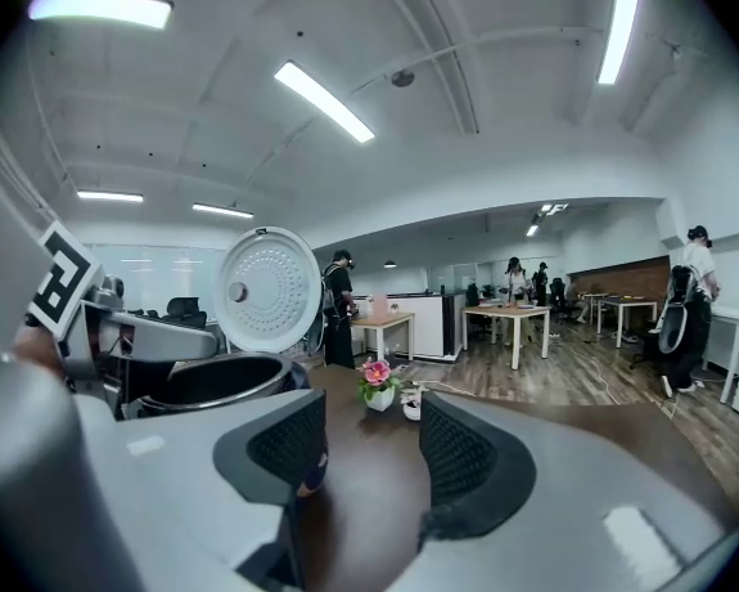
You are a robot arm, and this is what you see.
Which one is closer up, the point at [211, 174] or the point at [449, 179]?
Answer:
The point at [449, 179].
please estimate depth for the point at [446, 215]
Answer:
Approximately 2.53 metres.
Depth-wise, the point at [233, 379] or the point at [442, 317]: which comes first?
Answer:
The point at [233, 379].
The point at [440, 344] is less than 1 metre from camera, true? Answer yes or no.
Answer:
No.
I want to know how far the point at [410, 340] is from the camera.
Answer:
Approximately 2.83 metres.
